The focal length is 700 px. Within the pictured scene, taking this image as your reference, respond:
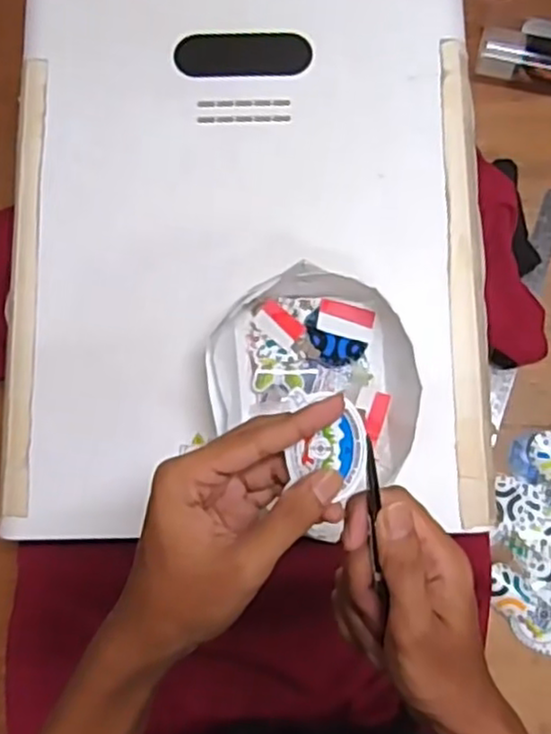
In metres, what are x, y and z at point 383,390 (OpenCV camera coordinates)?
(0.088, 0.020, 0.573)

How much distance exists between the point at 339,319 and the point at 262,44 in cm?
26.7

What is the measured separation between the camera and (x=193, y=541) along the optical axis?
0.339 meters

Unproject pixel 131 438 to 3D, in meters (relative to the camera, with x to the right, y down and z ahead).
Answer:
(-0.117, 0.058, 0.574)

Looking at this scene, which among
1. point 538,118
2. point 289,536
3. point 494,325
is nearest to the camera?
point 289,536

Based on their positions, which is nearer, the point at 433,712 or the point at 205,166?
the point at 433,712

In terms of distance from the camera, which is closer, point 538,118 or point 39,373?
point 39,373

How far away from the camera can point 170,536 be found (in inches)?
13.40

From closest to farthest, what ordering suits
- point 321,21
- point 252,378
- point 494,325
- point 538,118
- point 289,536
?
point 289,536
point 252,378
point 321,21
point 494,325
point 538,118

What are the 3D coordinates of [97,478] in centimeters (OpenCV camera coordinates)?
(-14.3, 9.0, 56.5)

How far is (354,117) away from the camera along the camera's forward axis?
0.620m

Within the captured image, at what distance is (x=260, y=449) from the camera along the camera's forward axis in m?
0.349

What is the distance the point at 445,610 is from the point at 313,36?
1.669 ft

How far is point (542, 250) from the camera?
0.779 meters

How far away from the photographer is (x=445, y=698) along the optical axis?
0.349 metres

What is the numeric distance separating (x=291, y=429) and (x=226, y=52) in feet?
1.413

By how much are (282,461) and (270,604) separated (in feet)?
1.278

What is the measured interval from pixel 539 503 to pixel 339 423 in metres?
0.446

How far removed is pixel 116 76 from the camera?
2.066ft

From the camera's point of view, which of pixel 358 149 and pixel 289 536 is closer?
pixel 289 536

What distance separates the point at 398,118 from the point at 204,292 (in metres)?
0.231

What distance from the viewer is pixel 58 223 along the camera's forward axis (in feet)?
1.984

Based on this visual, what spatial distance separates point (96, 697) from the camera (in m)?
0.340
